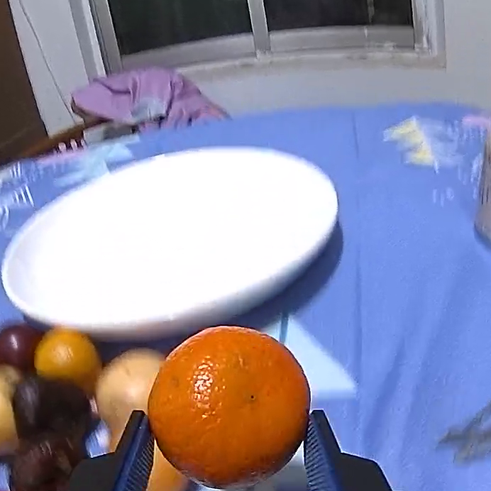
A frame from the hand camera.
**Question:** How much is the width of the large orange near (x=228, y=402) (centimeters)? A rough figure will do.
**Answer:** Around 4 cm across.

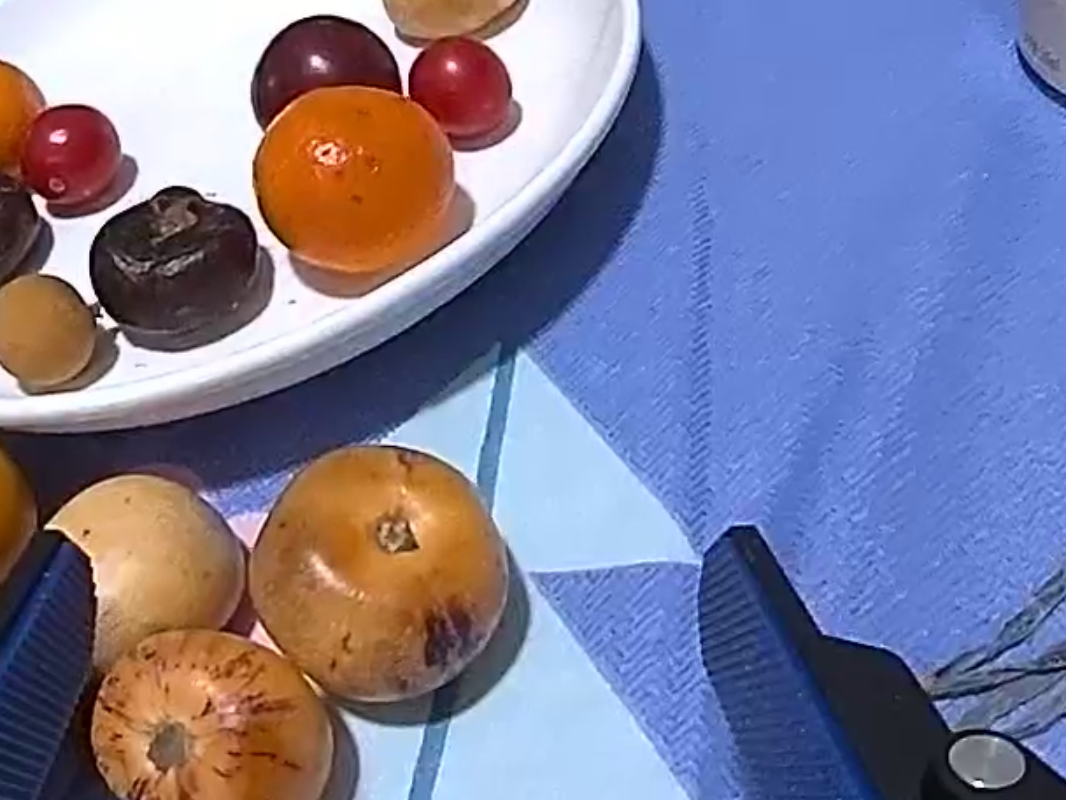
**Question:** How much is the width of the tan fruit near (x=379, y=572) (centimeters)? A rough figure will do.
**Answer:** Around 4 cm across.

